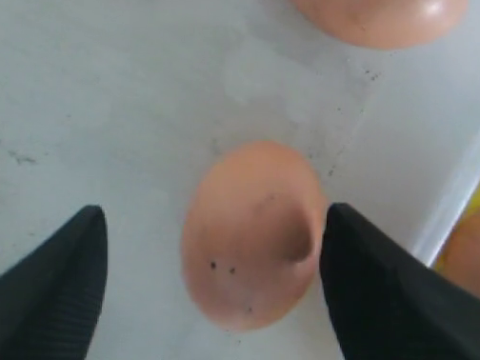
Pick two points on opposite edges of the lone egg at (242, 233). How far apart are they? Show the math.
Real size ≈ 3.6 cm
Edge pixels: (183, 225), (320, 245)
Size in pixels = √((320 − 183)² + (245 − 225)²) = 138 px
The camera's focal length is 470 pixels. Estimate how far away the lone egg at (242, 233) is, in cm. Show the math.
Distance from the camera = focal length × real size / size in pixels = 470 × 3.6 / 138 = 12.3 cm
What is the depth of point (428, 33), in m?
0.117
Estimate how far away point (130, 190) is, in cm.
16.1
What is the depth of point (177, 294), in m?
0.166
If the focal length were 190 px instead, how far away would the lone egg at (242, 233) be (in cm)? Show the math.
Distance from the camera = focal length × real size / size in pixels = 190 × 3.6 / 138 = 5.0 cm
